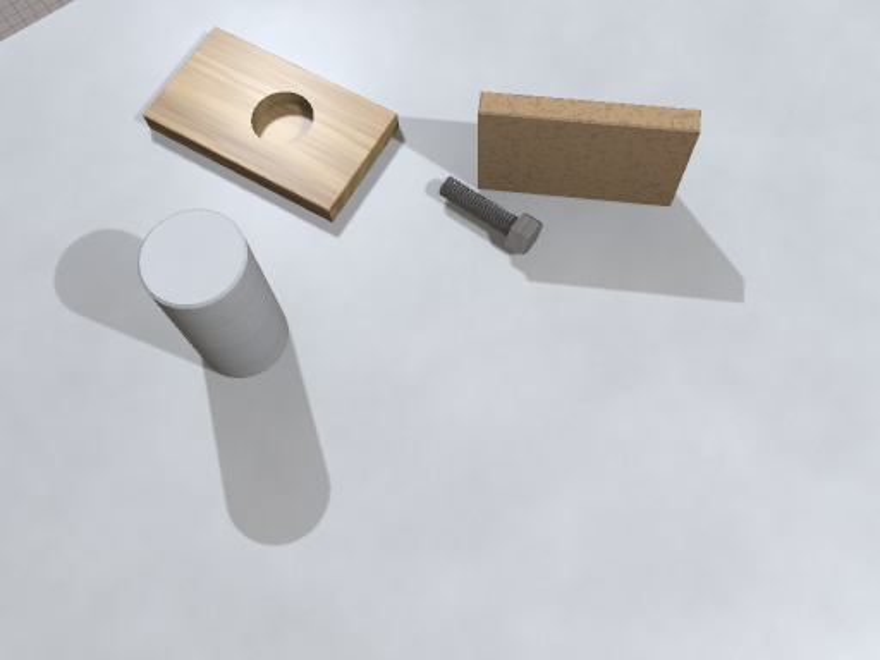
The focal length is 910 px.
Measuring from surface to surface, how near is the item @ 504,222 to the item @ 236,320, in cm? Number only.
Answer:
8.5
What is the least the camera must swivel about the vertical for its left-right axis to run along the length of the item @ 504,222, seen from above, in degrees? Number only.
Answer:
36
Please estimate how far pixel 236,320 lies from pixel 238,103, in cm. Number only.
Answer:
13.4
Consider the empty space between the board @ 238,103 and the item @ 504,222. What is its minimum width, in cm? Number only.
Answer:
3.6
